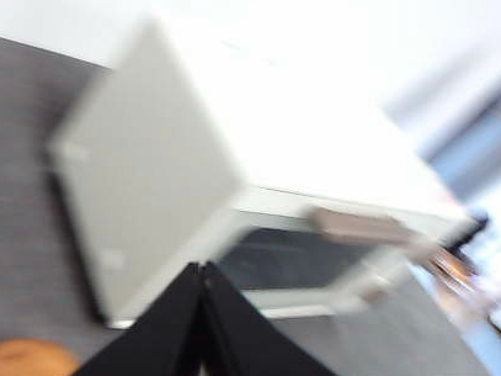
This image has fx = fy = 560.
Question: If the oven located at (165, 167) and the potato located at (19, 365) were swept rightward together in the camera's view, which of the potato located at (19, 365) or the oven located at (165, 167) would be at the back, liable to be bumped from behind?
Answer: the potato

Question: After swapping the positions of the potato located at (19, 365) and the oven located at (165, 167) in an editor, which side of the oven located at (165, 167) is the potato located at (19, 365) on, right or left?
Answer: right

